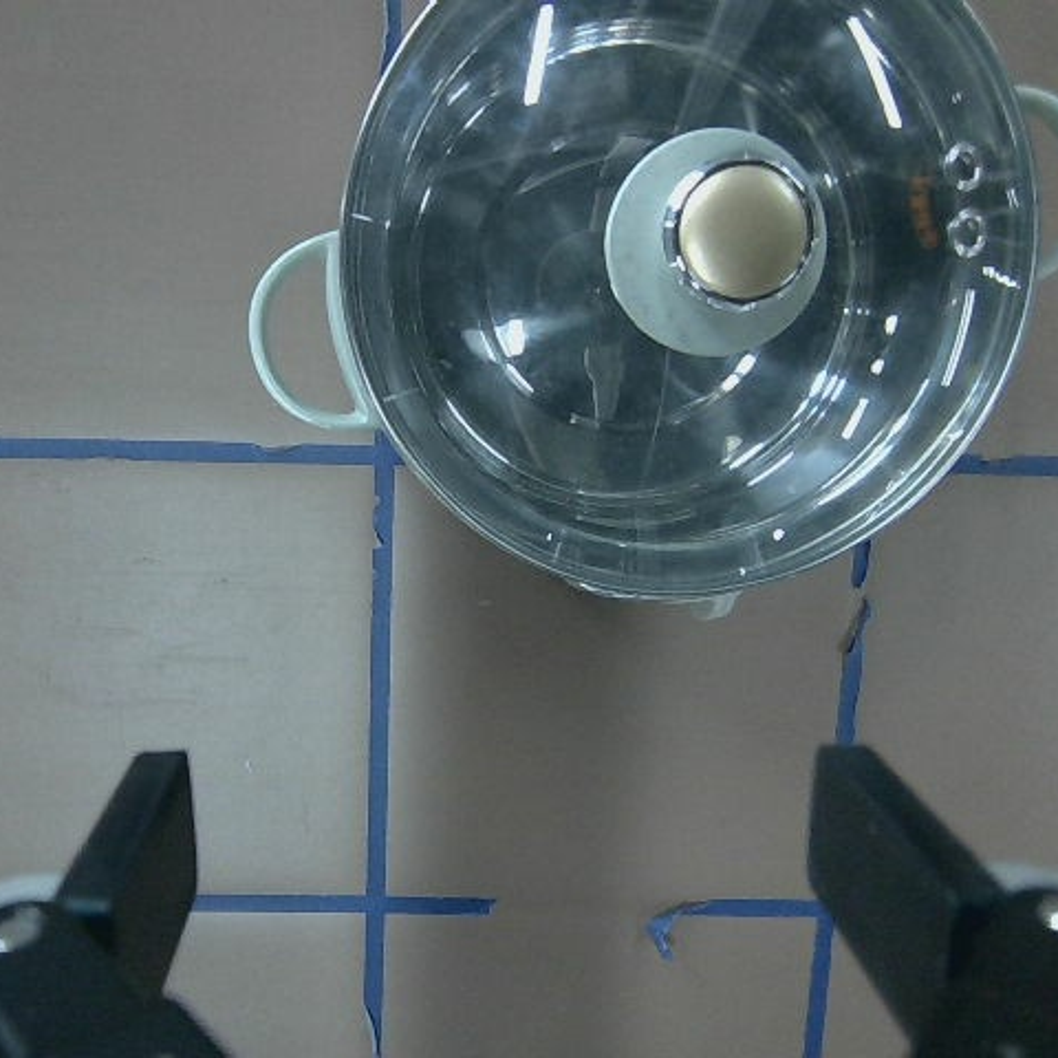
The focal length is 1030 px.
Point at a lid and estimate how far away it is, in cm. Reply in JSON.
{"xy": [688, 274], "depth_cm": 30.2}
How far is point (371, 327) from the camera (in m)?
0.364
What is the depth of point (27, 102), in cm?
47.1
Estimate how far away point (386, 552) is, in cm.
50.8
